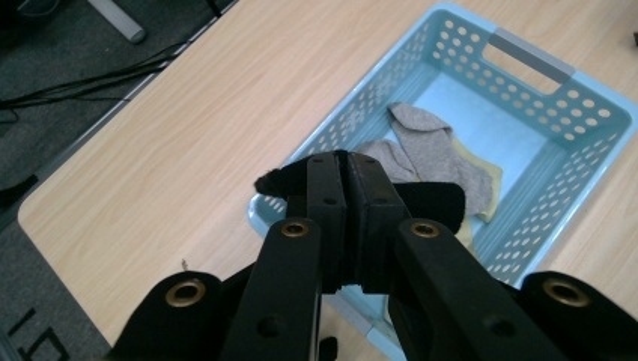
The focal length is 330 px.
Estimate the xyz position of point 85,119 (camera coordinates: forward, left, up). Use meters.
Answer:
(1.217, 0.879, 0.230)

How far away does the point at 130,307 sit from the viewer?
0.359 meters

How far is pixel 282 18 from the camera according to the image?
0.448 m

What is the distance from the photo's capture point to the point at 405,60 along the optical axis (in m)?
0.354

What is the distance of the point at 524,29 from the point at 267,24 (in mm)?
332

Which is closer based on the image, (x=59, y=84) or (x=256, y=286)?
(x=256, y=286)

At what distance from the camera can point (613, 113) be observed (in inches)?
11.38

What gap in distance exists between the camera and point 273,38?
44.0 cm

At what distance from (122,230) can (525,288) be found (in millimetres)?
425

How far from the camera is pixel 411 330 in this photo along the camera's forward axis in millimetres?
74

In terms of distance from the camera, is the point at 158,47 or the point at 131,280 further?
the point at 158,47

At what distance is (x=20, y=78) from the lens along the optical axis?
1.301m

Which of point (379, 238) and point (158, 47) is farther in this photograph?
point (158, 47)

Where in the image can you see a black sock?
(432, 203)

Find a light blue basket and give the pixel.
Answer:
(527, 75)

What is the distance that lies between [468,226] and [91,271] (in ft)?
1.397

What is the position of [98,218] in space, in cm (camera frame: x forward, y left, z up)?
(39.3, 26.8, -4.6)

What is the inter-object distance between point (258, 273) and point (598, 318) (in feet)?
0.195

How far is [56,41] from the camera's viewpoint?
52.65 inches
